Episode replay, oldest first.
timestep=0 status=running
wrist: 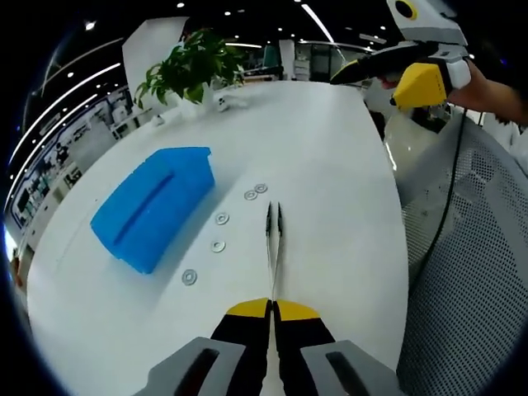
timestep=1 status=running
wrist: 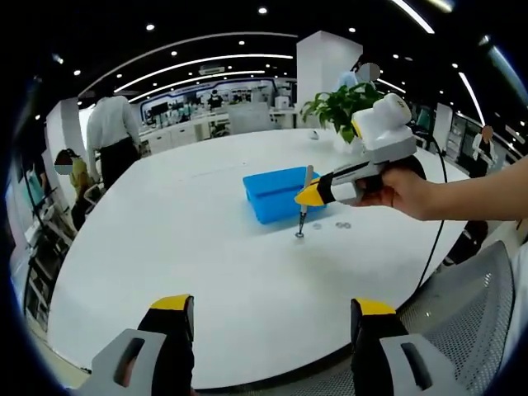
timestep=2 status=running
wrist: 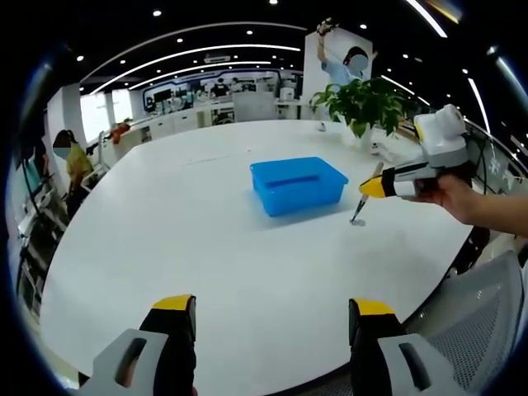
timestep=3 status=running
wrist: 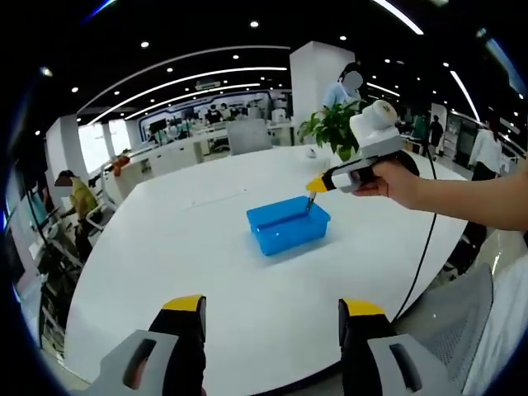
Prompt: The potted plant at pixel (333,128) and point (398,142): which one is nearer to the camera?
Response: point (398,142)

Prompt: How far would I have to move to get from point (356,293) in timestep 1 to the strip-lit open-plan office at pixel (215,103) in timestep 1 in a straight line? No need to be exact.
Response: 5291 mm

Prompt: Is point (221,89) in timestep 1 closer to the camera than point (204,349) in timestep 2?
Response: no

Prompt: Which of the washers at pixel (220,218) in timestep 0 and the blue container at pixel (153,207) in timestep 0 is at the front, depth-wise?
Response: the blue container

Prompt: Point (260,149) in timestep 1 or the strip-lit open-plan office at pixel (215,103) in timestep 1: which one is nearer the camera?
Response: point (260,149) in timestep 1

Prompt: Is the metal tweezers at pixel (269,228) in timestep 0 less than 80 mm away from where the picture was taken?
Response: no

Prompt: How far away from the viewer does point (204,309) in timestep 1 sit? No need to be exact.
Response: 201 mm

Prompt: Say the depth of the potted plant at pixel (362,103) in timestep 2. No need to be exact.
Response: 453 mm

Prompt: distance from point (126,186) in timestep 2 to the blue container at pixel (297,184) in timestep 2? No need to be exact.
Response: 522 mm

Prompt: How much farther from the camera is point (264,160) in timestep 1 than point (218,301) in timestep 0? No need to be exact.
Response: 477 mm

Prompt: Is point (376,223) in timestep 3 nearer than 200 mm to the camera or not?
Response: no

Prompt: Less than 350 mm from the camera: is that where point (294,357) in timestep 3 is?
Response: yes

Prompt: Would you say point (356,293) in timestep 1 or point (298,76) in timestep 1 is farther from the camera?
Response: point (298,76) in timestep 1

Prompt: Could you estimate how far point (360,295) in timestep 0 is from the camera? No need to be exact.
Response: 123 mm

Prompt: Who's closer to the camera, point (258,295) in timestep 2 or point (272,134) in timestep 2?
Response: point (258,295) in timestep 2

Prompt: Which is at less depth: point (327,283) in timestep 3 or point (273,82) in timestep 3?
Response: point (327,283) in timestep 3

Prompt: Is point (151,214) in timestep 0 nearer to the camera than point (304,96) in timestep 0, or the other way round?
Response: point (151,214) in timestep 0

